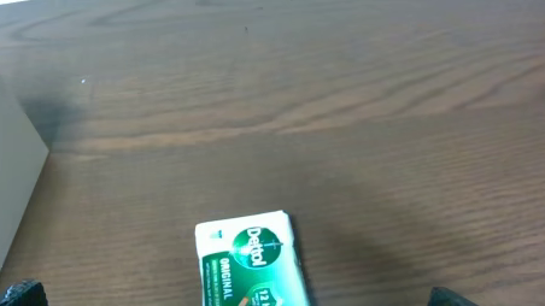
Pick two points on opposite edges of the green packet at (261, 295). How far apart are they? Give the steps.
Physical size: about 5.2 cm
Edges: (202, 304), (304, 290)
Size in the image = sqrt((304 - 202)^2 + (304 - 290)^2) = 103 px
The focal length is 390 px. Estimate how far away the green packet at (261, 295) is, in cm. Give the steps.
Distance = focal length * physical size / size in the image = 390 * 5.2 / 103 = 19.7 cm
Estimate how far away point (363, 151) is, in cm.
29.3
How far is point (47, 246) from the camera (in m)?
0.27
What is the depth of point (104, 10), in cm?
50.2
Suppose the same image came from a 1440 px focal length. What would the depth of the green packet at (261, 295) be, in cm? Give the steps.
Distance = focal length * physical size / size in the image = 1440 * 5.2 / 103 = 72.7 cm
